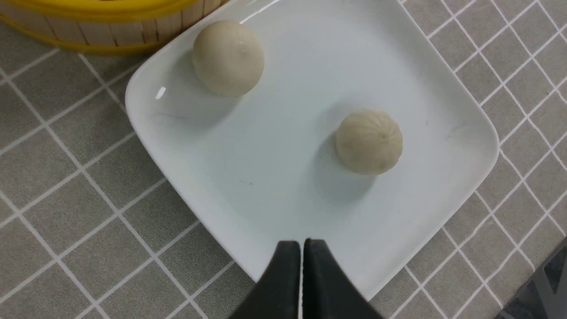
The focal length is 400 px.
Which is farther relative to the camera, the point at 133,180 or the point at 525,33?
the point at 525,33

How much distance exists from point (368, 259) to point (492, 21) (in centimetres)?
27.3

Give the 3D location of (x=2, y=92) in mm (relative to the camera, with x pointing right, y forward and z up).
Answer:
(-189, 267, 48)

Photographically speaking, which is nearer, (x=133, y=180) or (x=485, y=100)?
(x=133, y=180)

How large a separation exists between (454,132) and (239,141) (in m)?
0.185

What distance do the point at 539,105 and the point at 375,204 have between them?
213mm

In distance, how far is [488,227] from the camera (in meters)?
0.352

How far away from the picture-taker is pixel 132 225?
27.4cm

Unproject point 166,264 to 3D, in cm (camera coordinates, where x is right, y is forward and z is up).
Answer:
(-8.2, 27.5, -6.9)

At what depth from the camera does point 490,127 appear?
34.7 cm

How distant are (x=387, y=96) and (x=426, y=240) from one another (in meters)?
0.122

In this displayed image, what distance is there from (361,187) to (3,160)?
25.1 cm

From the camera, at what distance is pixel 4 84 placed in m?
0.268

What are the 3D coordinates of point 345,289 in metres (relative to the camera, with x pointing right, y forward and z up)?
(0.013, 0.087, -0.027)

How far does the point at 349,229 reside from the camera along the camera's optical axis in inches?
12.11

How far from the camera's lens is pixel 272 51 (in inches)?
12.39

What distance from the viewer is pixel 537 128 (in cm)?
38.8

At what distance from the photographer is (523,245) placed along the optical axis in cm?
35.8

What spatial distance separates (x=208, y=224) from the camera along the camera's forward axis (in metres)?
0.265

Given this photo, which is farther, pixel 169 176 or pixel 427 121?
pixel 427 121

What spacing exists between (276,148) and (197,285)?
11.3 cm
